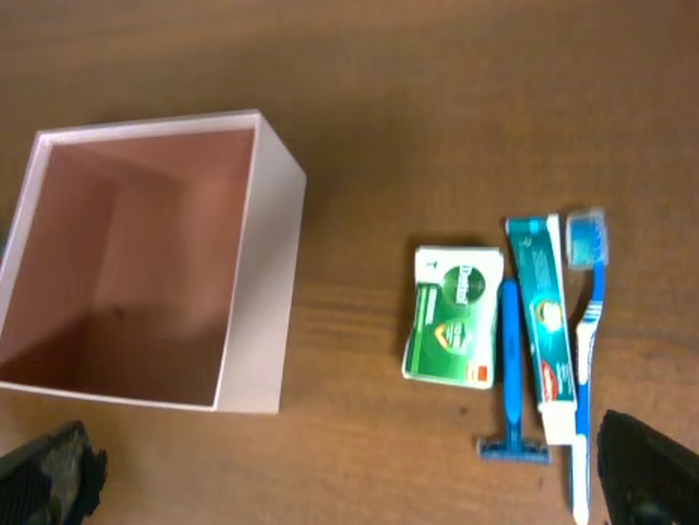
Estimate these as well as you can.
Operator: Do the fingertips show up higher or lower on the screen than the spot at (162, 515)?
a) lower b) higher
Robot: b)
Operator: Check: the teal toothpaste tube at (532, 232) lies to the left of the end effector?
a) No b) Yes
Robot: a)
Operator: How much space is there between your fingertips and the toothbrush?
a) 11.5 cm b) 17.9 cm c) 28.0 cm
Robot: c)
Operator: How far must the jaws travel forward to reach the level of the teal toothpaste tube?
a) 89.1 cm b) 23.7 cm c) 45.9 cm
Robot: b)
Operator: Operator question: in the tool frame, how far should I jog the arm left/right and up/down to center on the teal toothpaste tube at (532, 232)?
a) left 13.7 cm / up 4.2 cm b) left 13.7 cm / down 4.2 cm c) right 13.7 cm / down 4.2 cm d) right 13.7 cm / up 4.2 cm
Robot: c)
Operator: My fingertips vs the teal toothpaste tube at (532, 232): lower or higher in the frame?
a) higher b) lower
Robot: b)
